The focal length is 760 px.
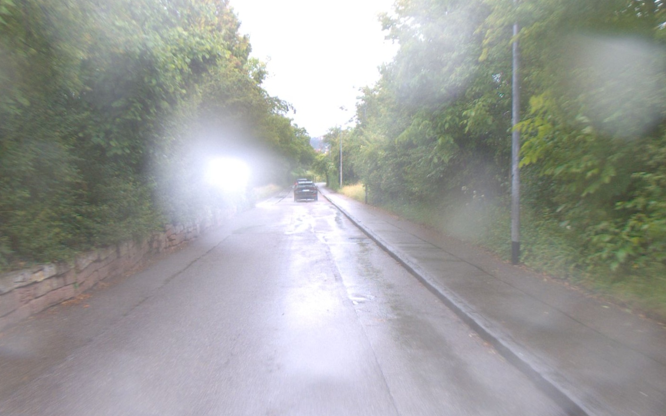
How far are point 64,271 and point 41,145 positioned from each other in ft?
5.14

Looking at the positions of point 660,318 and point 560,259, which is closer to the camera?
point 660,318

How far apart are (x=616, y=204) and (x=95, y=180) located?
7.48 m

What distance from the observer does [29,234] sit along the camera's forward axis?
8791mm

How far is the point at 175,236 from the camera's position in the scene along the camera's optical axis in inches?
677

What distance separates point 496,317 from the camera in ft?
26.8

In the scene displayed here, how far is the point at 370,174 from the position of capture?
37.4m

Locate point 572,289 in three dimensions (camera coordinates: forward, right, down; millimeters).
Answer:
(9786, 3058, 987)

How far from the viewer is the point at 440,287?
10.6 meters

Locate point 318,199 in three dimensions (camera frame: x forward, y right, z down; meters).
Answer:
(55.79, -1.11, -0.58)

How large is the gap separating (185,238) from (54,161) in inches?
329

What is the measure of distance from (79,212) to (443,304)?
16.4 feet

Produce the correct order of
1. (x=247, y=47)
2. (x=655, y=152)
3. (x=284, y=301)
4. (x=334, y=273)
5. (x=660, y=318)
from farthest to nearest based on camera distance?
1. (x=247, y=47)
2. (x=334, y=273)
3. (x=284, y=301)
4. (x=655, y=152)
5. (x=660, y=318)

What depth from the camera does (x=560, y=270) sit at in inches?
425

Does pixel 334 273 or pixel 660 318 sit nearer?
pixel 660 318

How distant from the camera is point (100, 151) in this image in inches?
488

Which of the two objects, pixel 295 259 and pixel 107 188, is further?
pixel 295 259

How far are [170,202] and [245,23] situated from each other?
15996 mm

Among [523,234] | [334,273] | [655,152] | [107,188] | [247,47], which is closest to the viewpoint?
[655,152]

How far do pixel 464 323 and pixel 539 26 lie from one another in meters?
3.95

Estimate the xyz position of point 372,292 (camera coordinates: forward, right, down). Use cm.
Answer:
(1122, 58, 118)

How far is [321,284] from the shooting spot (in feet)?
39.2

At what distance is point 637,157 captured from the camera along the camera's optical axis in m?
8.96
